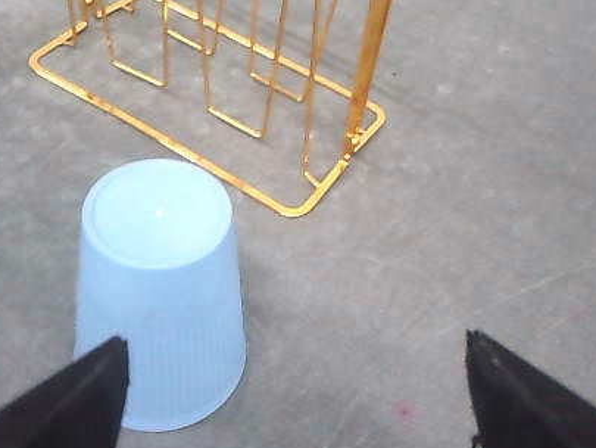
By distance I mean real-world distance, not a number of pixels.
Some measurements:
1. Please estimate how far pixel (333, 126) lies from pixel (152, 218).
23.5 cm
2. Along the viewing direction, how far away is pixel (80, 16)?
50.2 cm
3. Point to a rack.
(234, 34)
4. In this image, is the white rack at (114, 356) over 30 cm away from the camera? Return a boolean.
not in the image
